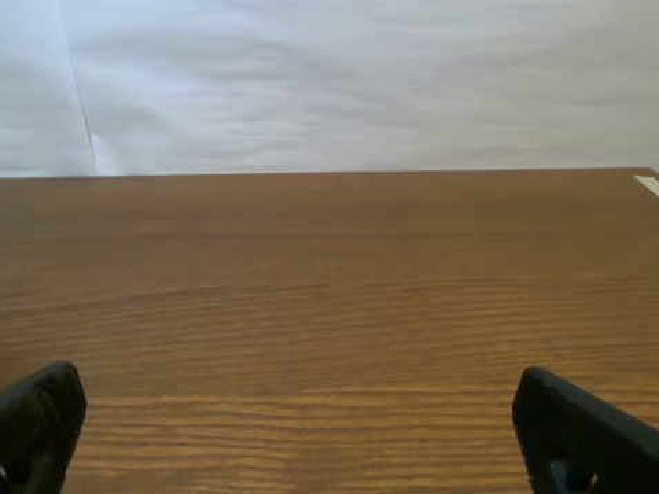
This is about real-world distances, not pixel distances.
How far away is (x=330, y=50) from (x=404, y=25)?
0.09 metres

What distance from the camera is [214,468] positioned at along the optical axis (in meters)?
0.26

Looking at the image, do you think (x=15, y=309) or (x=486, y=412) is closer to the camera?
(x=486, y=412)

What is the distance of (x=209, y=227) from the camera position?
495 mm

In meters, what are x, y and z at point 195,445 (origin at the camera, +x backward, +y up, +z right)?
(-0.272, -0.124, -0.084)

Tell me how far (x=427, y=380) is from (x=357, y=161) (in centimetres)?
37.5

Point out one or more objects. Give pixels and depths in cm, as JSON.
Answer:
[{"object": "white backdrop", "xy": [338, 83], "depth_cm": 57.2}]

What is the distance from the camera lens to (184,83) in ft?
1.80

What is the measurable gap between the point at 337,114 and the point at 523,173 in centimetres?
27.8

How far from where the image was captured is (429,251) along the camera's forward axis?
0.47 meters

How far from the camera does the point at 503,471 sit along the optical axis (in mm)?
272

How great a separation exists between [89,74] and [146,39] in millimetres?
86

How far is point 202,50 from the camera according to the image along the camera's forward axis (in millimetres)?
531

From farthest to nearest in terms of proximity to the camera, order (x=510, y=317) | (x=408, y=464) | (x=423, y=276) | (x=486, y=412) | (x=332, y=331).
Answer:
(x=423, y=276) > (x=510, y=317) > (x=332, y=331) > (x=486, y=412) > (x=408, y=464)

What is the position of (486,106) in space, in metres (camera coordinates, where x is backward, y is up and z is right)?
(-0.609, 0.185, 0.206)

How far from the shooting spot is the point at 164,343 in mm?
343

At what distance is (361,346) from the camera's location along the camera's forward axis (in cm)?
35.3

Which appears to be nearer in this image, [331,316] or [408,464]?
[408,464]
